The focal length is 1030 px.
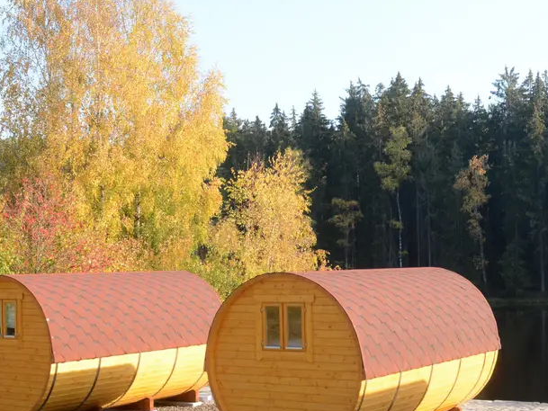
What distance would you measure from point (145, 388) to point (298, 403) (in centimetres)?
592

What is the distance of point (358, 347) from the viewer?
15.6 meters

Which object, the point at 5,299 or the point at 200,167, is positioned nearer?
the point at 5,299

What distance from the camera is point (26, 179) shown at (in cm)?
3219

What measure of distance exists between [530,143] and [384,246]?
12015 mm

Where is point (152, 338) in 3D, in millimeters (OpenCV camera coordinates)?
(-2522, 2766, 21169)

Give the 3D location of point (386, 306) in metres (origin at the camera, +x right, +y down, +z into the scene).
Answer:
(1.89, 1.69, 17.14)

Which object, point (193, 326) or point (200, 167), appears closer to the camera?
point (193, 326)

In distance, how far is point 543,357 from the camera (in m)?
40.6

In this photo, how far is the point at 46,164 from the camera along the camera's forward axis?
1284 inches

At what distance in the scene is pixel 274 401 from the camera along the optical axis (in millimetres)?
16593

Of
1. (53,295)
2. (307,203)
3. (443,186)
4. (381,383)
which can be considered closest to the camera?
(381,383)

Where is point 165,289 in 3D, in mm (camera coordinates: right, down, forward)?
(-2412, 1859, 22676)

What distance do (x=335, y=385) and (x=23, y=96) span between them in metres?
21.0

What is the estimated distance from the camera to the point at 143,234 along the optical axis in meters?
34.2

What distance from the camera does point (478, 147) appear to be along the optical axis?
72.5 m

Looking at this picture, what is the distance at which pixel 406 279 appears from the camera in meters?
19.2

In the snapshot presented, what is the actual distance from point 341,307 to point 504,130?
5922 cm

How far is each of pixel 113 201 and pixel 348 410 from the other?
18.8 meters

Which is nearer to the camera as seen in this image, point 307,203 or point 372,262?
point 307,203

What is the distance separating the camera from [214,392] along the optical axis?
17.2 m

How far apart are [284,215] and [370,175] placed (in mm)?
32356

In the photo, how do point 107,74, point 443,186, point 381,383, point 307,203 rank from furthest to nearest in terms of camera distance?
point 443,186
point 307,203
point 107,74
point 381,383
